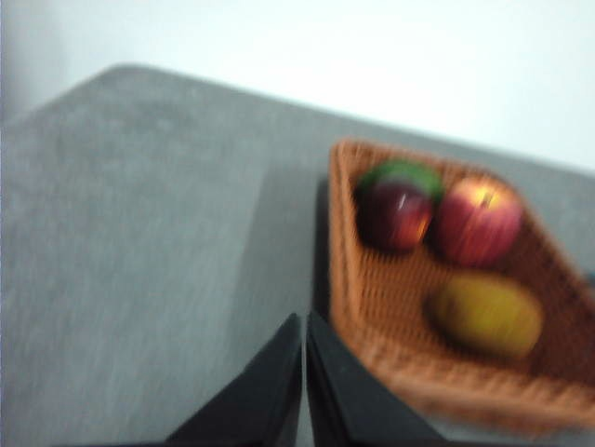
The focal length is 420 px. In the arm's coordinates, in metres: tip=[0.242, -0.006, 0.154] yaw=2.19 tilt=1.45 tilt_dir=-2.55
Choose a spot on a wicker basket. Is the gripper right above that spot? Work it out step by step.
Wicker basket: pixel (372, 345)
Where the gripper would land: below the picture
Offset right in the picture: about 0.049 m
Offset up in the picture: about 0.069 m
Picture right, in the arm's axes = (cos(yaw), sin(yaw)) = (cos(2.19), sin(2.19)) = (-0.580, 0.814)
Picture up, in the arm's axes = (-sin(yaw), cos(yaw)) = (-0.814, -0.580)
Move = offset right * picture right + offset up * picture up = 0.049 * (-0.580, 0.814) + 0.069 * (-0.814, -0.580) = (-0.085, 0.000) m
New position = tip + move = (0.242, -0.006) + (-0.085, 0.000) = (0.157, -0.006) m
Distance to move = sqrt((-0.085)^2 + 0.000^2) = 0.085 m
Lined up (within 0.02 m)? 0.085 >= 0.02, so no
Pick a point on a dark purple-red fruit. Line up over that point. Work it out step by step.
Dark purple-red fruit: pixel (395, 217)
Where the gripper would land: below the picture
Offset right in the picture: about 0.091 m
Offset up in the picture: about 0.222 m
Picture right, in the arm's axes = (cos(yaw), sin(yaw)) = (cos(2.19), sin(2.19)) = (-0.580, 0.814)
Picture up, in the arm's axes = (-sin(yaw), cos(yaw)) = (-0.814, -0.580)
Move = offset right * picture right + offset up * picture up = 0.091 * (-0.580, 0.814) + 0.222 * (-0.814, -0.580) = (-0.233, -0.055) m
New position = tip + move = (0.242, -0.006) + (-0.233, -0.055) = (0.009, -0.061) m
Distance to move = sqrt((-0.233)^2 + (-0.055)^2) = 0.239 m
Lined up already (within 0.02 m)? 0.239 >= 0.02, so no
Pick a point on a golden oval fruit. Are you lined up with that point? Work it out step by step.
Golden oval fruit: pixel (485, 316)
Where the gripper would land: below the picture
Offset right in the picture: about 0.132 m
Offset up in the picture: about 0.116 m
Picture right, in the arm's axes = (cos(yaw), sin(yaw)) = (cos(2.19), sin(2.19)) = (-0.580, 0.814)
Picture up, in the arm's axes = (-sin(yaw), cos(yaw)) = (-0.814, -0.580)
Move = offset right * picture right + offset up * picture up = 0.132 * (-0.580, 0.814) + 0.116 * (-0.814, -0.580) = (-0.171, 0.040) m
New position = tip + move = (0.242, -0.006) + (-0.171, 0.040) = (0.071, 0.034) m
Distance to move = sqrt((-0.171)^2 + 0.040^2) = 0.176 m
Lined up (within 0.02 m)? 0.176 >= 0.02, so no
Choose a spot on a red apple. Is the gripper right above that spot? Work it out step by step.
Red apple: pixel (479, 223)
Where the gripper would land: below the picture
Offset right in the picture: about 0.159 m
Offset up in the picture: about 0.217 m
Picture right, in the arm's axes = (cos(yaw), sin(yaw)) = (cos(2.19), sin(2.19)) = (-0.580, 0.814)
Picture up, in the arm's axes = (-sin(yaw), cos(yaw)) = (-0.814, -0.580)
Move = offset right * picture right + offset up * picture up = 0.159 * (-0.580, 0.814) + 0.217 * (-0.814, -0.580) = (-0.269, 0.004) m
New position = tip + move = (0.242, -0.006) + (-0.269, 0.004) = (-0.027, -0.002) m
Distance to move = sqrt((-0.269)^2 + 0.004^2) = 0.269 m
Lined up (within 0.02 m)? 0.269 >= 0.02, so no
